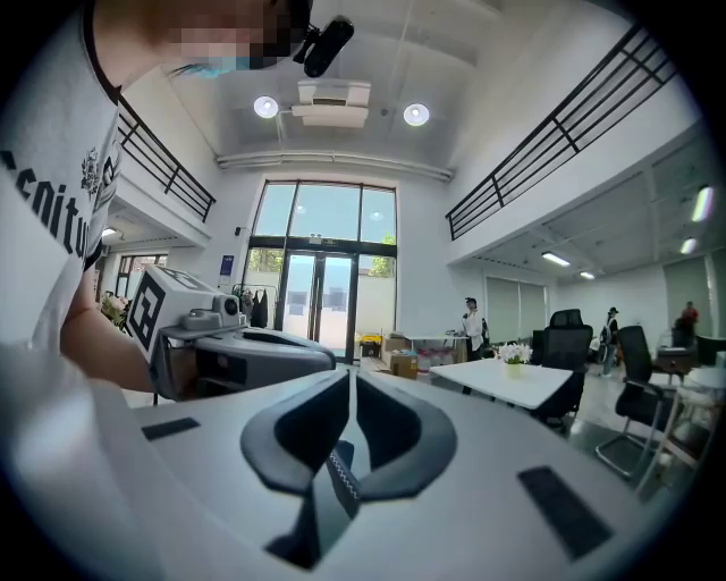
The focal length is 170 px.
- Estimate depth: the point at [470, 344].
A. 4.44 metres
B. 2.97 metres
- B
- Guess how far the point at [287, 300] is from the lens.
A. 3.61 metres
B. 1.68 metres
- A
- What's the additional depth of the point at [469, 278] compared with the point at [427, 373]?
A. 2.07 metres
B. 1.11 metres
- B
